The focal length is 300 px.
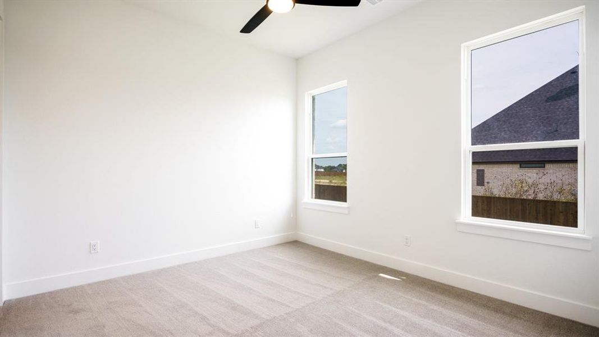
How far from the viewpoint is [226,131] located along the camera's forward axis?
13.7 feet

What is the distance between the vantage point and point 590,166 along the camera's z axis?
229 centimetres

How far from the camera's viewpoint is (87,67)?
3.10 m

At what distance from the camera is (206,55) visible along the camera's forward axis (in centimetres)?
397

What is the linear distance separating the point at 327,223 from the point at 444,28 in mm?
2829

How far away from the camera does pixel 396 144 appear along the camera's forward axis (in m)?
3.54

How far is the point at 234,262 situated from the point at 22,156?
237cm

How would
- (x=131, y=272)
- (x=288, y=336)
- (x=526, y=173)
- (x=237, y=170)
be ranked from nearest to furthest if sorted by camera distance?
(x=288, y=336) → (x=526, y=173) → (x=131, y=272) → (x=237, y=170)

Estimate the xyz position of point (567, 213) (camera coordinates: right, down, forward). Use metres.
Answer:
(2.17, 0.37, 2.46)

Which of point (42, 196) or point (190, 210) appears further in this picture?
point (190, 210)

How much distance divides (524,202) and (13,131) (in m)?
4.63

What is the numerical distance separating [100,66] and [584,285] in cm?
477

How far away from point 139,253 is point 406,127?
3344 mm

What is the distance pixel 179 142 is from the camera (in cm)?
374

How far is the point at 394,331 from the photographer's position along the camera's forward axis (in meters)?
2.21

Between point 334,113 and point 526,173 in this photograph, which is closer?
point 526,173

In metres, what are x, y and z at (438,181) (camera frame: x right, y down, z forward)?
(1.45, 0.13, 3.16)

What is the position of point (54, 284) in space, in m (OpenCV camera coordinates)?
(-2.35, 1.11, 2.91)

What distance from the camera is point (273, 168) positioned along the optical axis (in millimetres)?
4715

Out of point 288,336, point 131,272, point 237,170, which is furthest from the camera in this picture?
point 237,170

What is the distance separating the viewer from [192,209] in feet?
12.6

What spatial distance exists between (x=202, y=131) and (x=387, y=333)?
307 cm

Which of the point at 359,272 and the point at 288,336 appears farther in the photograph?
the point at 359,272
